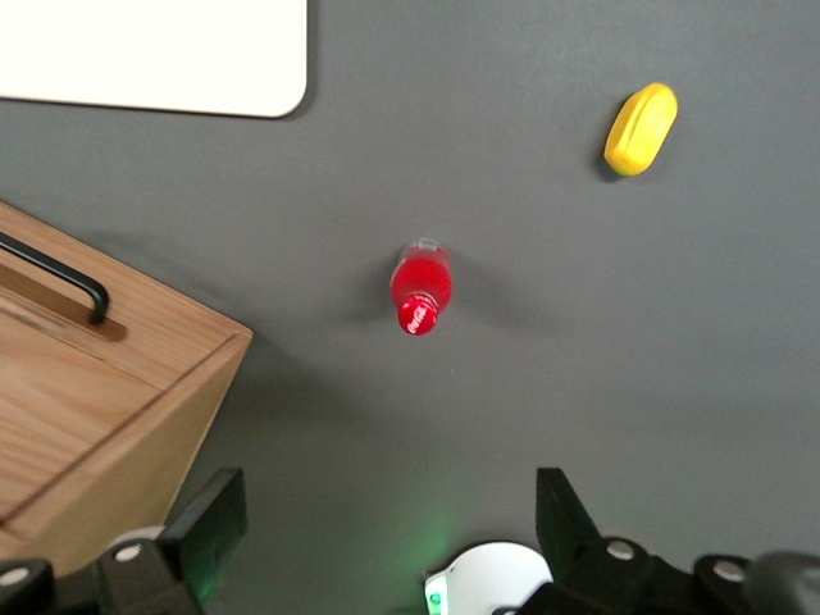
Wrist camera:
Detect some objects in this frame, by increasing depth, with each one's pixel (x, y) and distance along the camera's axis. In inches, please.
1. wooden drawer box: [103, 426]; 12.4 in
2. red soda bottle: [420, 287]; 14.7 in
3. yellow plastic object: [641, 127]; 17.0 in
4. white rectangular board: [224, 57]; 18.0 in

